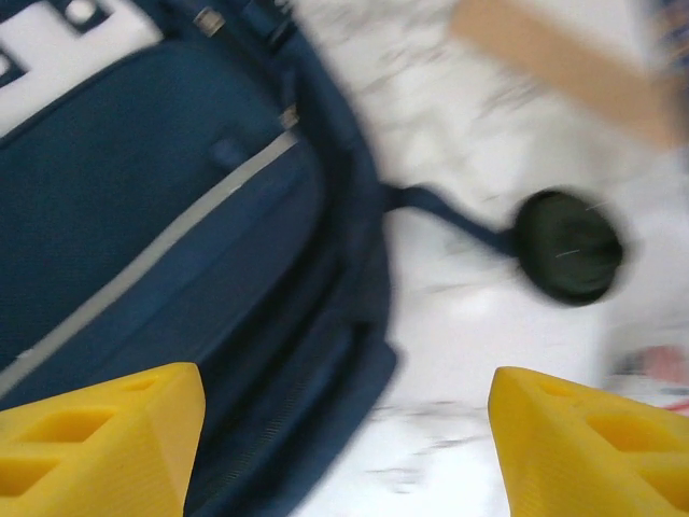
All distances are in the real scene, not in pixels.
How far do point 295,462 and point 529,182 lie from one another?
0.258m

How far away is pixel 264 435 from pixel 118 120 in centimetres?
17.8

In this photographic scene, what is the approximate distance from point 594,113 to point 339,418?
0.316m

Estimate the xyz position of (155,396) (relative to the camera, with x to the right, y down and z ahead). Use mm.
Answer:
(-34, 25, 75)

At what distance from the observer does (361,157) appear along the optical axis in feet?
0.789

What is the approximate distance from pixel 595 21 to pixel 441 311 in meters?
0.272

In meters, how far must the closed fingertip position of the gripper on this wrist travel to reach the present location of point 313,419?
0.115

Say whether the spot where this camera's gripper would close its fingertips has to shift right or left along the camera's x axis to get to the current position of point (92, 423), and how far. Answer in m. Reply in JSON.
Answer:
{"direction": "left", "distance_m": 0.045}

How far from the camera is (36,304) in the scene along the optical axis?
0.626 feet

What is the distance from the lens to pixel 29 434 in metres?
0.065

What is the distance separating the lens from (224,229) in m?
0.209

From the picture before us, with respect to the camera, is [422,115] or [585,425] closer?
[585,425]

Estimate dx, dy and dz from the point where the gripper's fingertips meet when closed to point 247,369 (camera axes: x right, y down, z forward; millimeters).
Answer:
(-47, 24, 105)

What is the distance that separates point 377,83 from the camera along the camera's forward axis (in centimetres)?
32.9

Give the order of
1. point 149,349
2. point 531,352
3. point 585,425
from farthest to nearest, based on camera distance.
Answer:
point 531,352, point 149,349, point 585,425

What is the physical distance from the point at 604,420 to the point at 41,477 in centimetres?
8.9

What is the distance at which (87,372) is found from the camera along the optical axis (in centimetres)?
18.6

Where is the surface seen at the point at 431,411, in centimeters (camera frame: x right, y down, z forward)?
(5.6, 9.9, 26.7)

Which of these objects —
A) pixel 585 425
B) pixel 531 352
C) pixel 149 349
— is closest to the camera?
pixel 585 425

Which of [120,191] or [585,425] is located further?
[120,191]

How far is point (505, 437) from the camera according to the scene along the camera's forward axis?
0.288ft

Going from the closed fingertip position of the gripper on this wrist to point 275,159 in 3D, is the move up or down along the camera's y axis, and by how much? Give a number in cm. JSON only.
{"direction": "up", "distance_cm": 8.2}

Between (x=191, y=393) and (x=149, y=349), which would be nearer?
(x=191, y=393)

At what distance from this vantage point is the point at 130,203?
0.689ft

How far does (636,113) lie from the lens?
1.053 feet

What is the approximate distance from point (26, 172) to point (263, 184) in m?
0.115

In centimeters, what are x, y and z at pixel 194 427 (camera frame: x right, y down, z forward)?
(-3.3, 3.7, 9.2)
